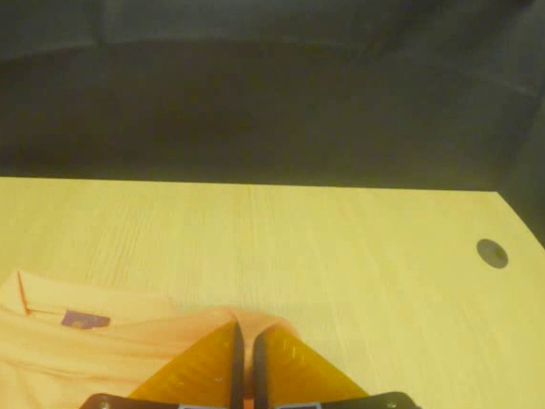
the surface at <330, 273> ↔ the surface at <359, 117> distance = 8 inches
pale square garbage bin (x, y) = Not in frame
true distance the surface at <401, 201> to the surface at <491, 196> = 8 inches
wooden table pixel = <225, 235>
